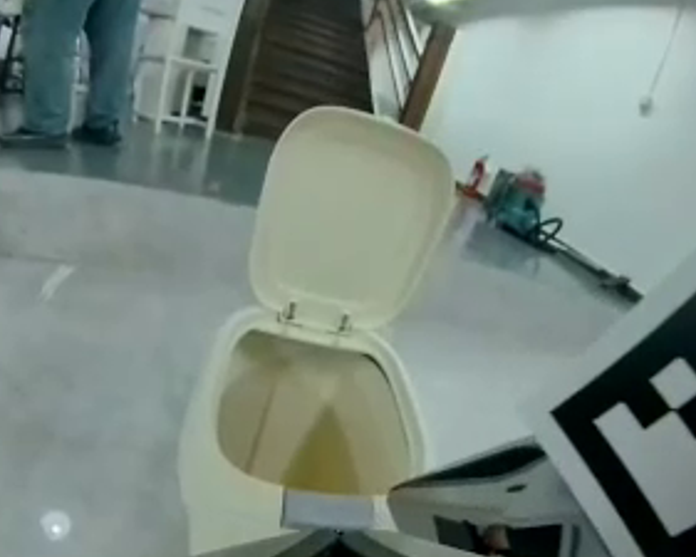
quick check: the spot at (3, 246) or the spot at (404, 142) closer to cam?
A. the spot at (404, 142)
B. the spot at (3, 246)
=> A
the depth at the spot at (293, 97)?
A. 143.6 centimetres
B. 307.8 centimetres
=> B
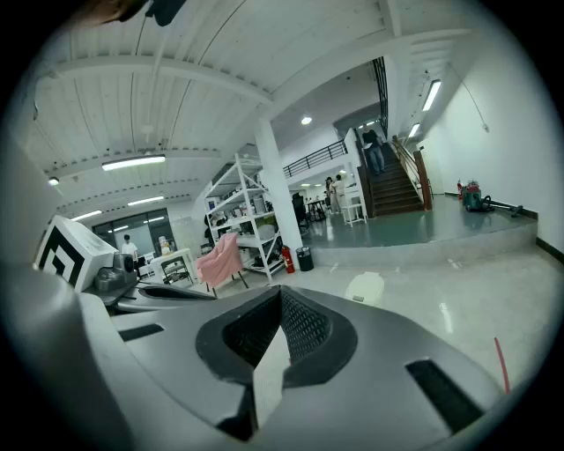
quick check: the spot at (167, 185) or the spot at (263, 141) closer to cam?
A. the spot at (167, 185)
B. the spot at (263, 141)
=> B
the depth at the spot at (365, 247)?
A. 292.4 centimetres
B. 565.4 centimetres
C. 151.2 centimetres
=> C
